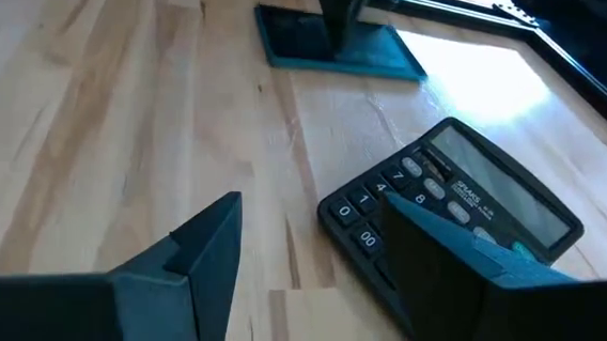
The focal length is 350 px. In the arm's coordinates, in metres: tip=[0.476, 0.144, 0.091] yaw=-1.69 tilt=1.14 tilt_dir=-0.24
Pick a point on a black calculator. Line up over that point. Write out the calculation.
Black calculator: pixel (456, 207)
Where the gripper would land: (255, 317)
Gap right in the picture ≈ 0.129 m
Gap up in the picture ≈ 0.071 m
Picture right, in the arm's axes = (cos(yaw), sin(yaw)) = (cos(-1.69), sin(-1.69)) = (-0.119, -0.993)
Picture up, in the arm's axes = (-sin(yaw), cos(yaw)) = (0.993, -0.119)
Move = gap right * picture right + gap up * picture up = 0.129 * (-0.119, -0.993) + 0.071 * (0.993, -0.119) = (0.055, -0.137) m
Goal = tip + move = (0.476, 0.144) + (0.055, -0.137) = (0.531, 0.007) m
Length of the move = sqrt(0.055^2 + (-0.137)^2) = 0.148 m
Already lined up (within 0.02 m)? 0.148 >= 0.02, so no
